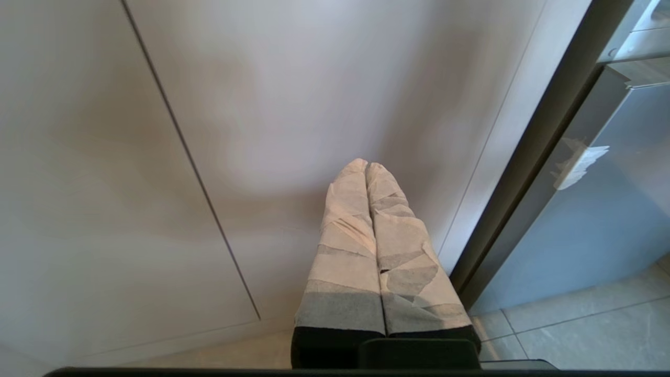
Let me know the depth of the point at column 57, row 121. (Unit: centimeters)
35.7 cm
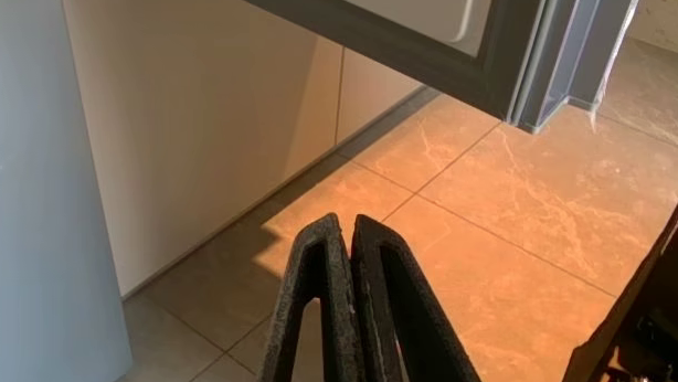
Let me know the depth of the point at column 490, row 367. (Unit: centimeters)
123.1 cm
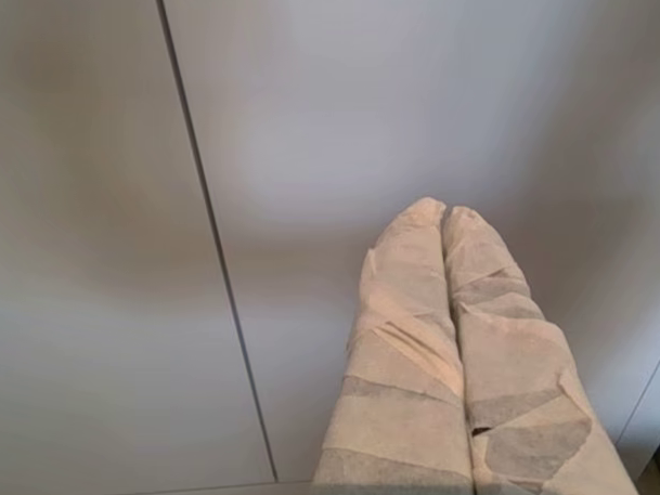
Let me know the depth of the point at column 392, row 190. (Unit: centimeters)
54.1 cm
